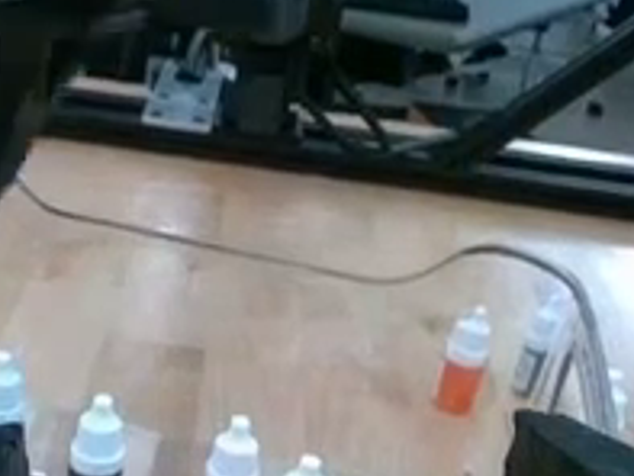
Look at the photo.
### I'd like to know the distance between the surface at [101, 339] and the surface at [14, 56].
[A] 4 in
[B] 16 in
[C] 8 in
C

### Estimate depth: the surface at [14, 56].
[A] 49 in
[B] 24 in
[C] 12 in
C

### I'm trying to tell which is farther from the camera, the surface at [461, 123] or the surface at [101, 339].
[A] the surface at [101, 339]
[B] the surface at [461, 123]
B

